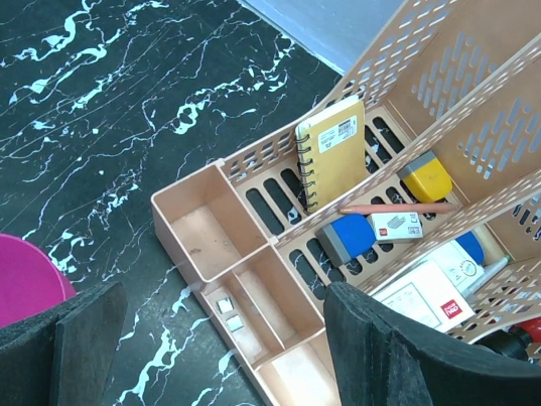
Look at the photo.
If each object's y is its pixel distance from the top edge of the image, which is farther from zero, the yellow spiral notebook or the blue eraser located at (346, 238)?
the blue eraser
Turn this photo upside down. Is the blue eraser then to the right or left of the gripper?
left
